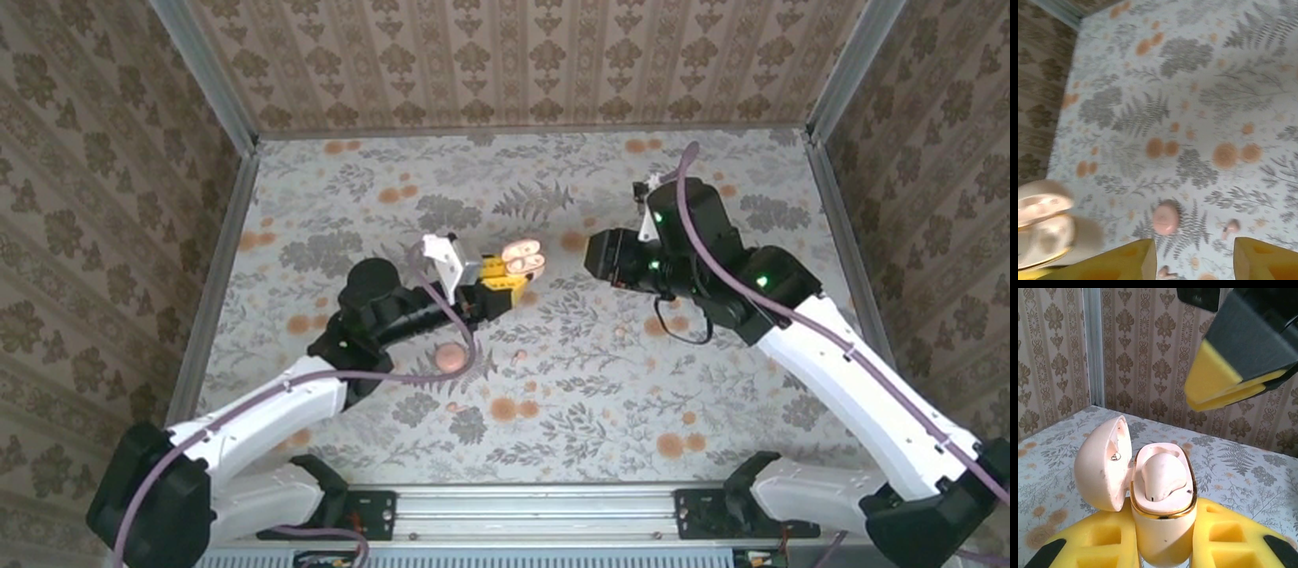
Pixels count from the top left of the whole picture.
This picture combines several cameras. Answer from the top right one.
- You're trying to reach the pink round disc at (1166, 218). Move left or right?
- Left, judging by the image.
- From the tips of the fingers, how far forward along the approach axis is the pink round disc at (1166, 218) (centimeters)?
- 26.1 cm from the fingertips.
